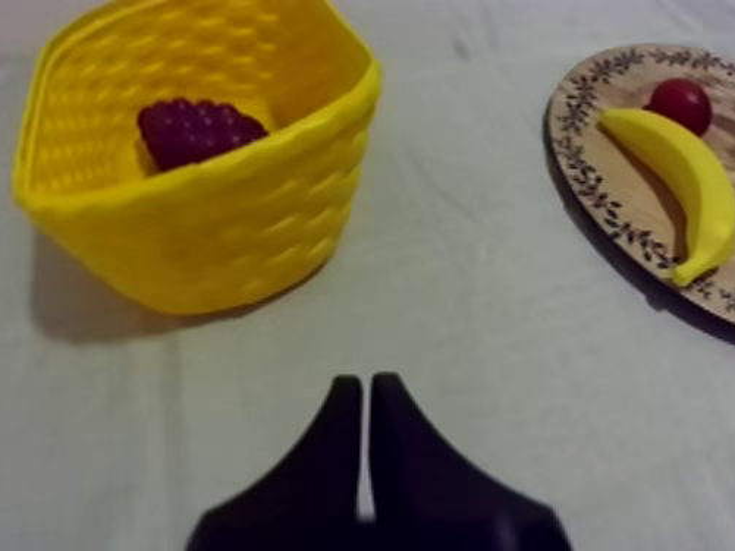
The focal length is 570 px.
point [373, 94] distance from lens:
25.4 centimetres
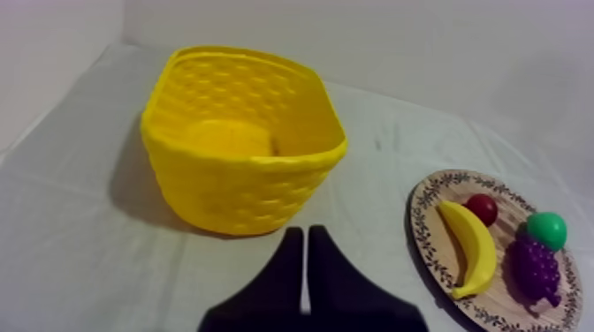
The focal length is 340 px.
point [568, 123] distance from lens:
72.0 centimetres
